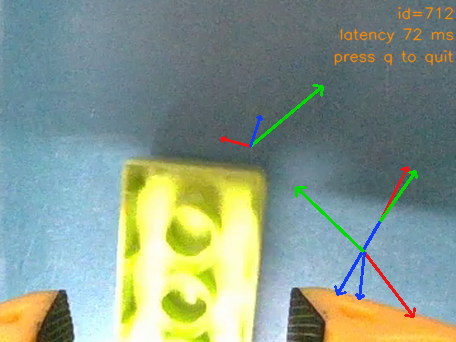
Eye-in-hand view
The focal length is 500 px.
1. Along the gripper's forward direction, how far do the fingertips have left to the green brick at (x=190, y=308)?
1.6 cm.
